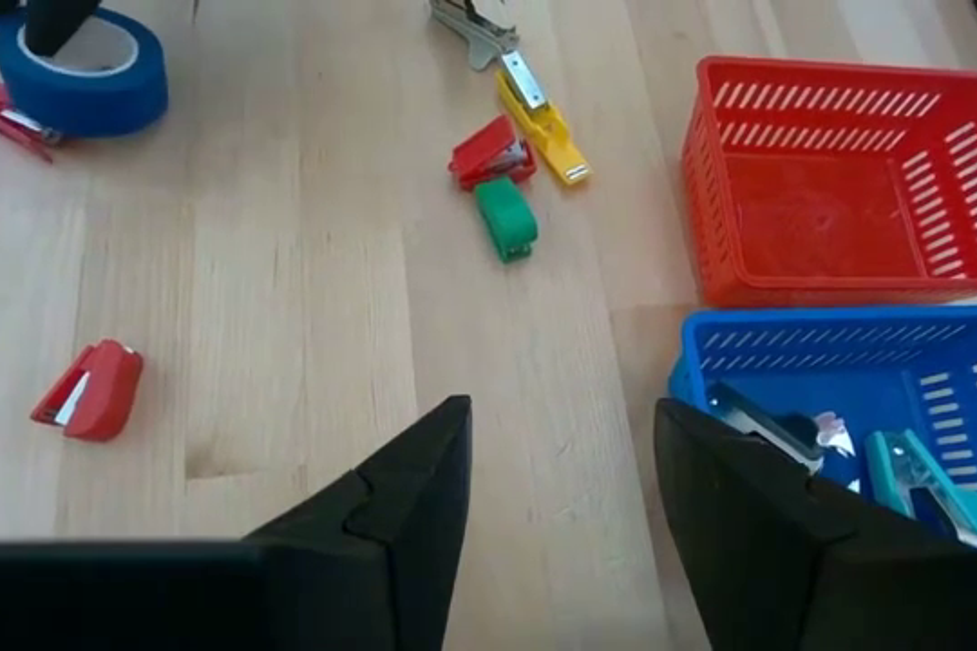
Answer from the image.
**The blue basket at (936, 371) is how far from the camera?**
11 inches.

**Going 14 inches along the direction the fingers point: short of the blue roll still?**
No.

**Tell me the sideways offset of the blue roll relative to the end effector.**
Left 7 inches.

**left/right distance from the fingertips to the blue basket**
Right 7 inches.

